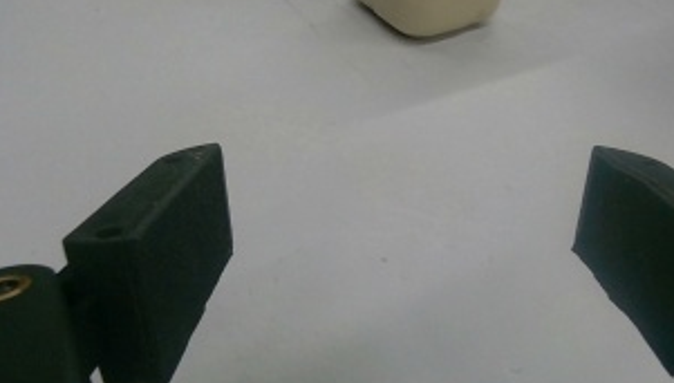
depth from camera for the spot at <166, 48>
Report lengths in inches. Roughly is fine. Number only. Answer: 11
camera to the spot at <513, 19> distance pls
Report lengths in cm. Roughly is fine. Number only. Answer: 33
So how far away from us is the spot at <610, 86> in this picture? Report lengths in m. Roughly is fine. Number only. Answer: 0.28
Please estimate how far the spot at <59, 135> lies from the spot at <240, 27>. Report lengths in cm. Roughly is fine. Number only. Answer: 12
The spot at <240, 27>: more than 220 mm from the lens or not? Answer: yes
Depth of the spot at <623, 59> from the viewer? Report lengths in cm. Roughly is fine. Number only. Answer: 30
